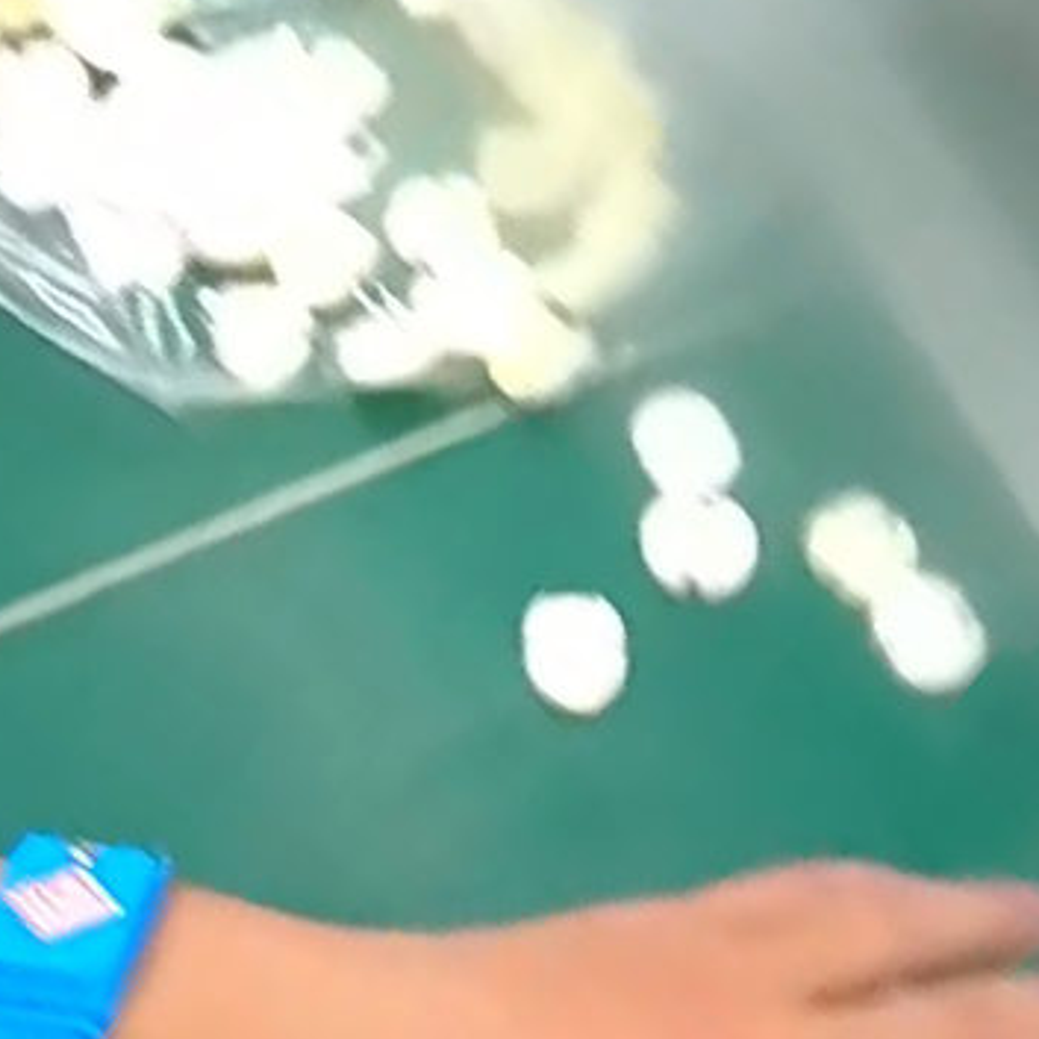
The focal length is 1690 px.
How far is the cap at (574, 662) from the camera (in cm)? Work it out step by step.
Edge pixels: (574, 592), (574, 716)
Physical span ≈ 3.1 cm
Span in pixels = 716 - 592 = 124 px
Depth = focal length × physical span / span in pixels = 1690 × 3.1 / 124 = 42.2 cm
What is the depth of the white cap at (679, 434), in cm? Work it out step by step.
Edge pixels: (628, 439), (739, 439)
Physical span ≈ 2.8 cm
Span in pixels = 739 - 628 = 111 px
Depth = focal length × physical span / span in pixels = 1690 × 2.8 / 111 = 42.6 cm
